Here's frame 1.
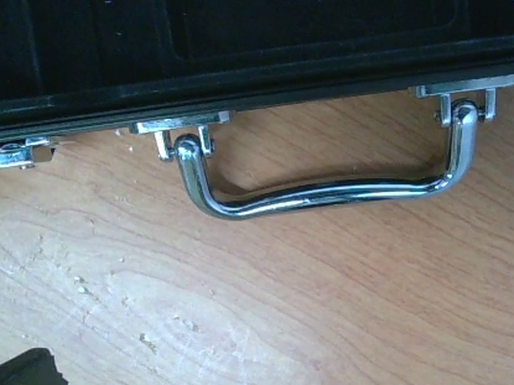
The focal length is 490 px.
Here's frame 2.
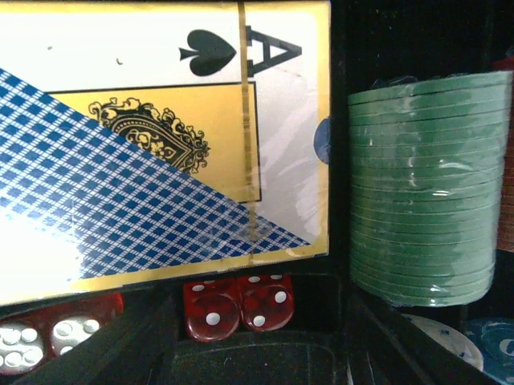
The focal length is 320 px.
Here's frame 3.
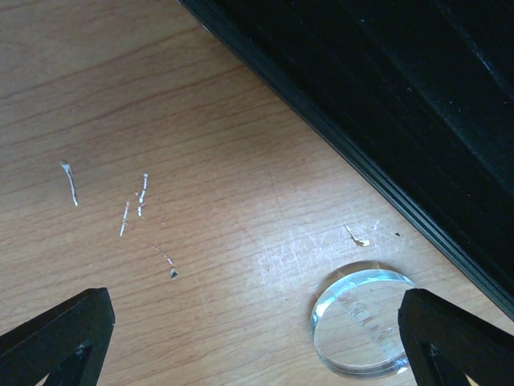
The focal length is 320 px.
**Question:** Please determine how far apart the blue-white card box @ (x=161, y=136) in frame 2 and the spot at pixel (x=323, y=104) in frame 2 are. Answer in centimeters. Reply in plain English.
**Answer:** A straight line from the blue-white card box @ (x=161, y=136) in frame 2 to the spot at pixel (x=323, y=104) in frame 2 would be 4.1 centimetres long.

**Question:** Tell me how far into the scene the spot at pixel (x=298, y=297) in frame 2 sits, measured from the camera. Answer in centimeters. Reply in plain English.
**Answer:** The camera's distance to the spot at pixel (x=298, y=297) in frame 2 comes out to 10.2 centimetres.

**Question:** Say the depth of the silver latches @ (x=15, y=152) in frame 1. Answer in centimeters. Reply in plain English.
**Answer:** The silver latches @ (x=15, y=152) in frame 1 sits 17.1 centimetres from the camera.

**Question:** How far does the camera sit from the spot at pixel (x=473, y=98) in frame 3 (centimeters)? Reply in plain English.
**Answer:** The image puts the spot at pixel (x=473, y=98) in frame 3 at a depth of 12.6 centimetres.

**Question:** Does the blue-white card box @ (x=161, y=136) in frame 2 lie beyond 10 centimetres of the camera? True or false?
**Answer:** False.

